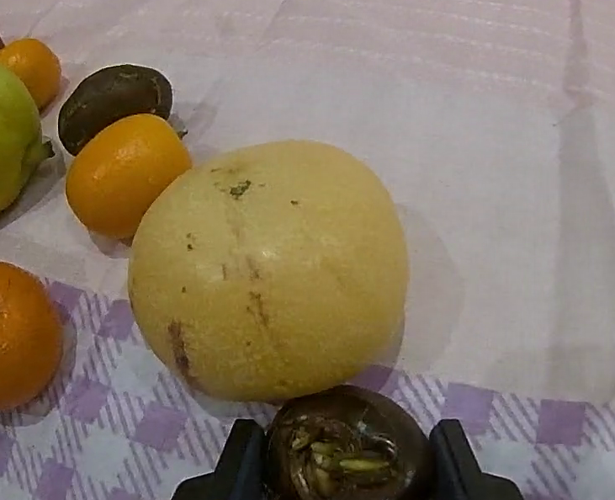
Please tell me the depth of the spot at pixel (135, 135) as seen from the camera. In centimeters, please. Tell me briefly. The distance from the camera to the spot at pixel (135, 135) is 14.8 centimeters.
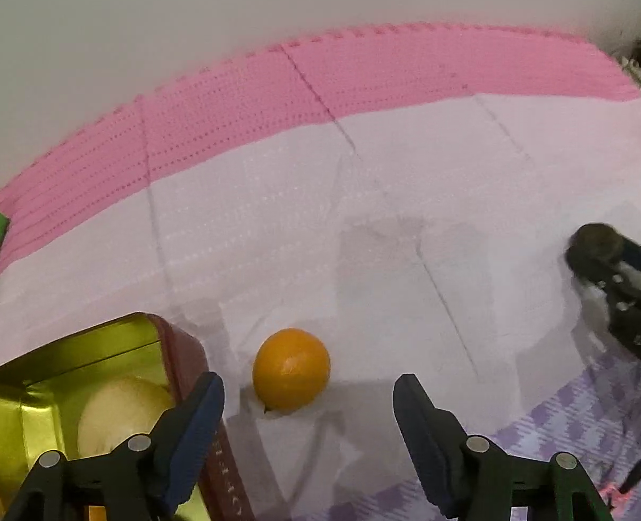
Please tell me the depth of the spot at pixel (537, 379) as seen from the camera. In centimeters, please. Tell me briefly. The distance from the camera to the spot at pixel (537, 379) is 15.5 centimeters.
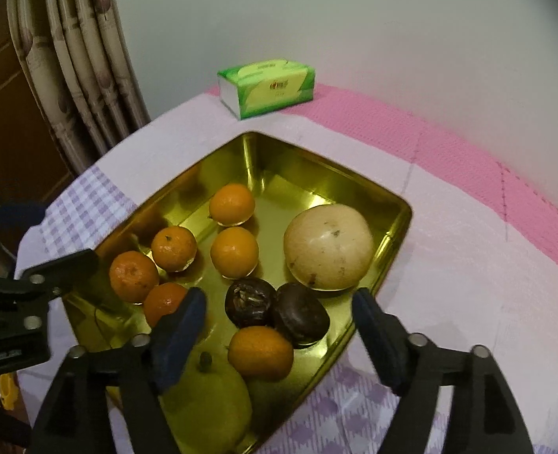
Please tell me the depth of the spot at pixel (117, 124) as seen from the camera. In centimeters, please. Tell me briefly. The distance from the camera to the spot at pixel (117, 124) is 82.7 centimeters.
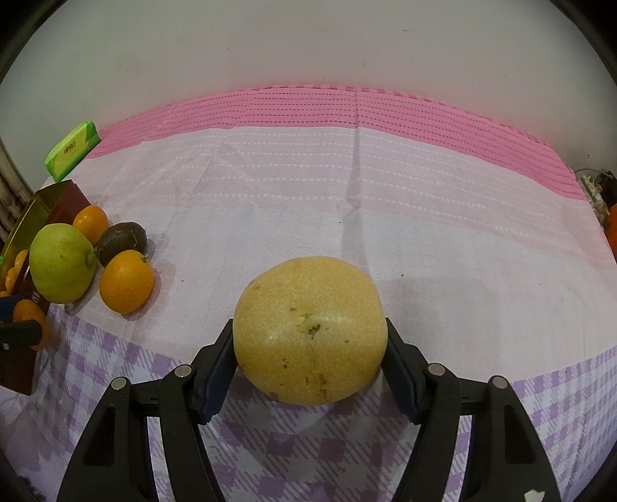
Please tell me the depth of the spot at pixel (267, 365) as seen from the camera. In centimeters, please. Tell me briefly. The distance from the camera to the spot at pixel (267, 365) is 7.8 centimeters.
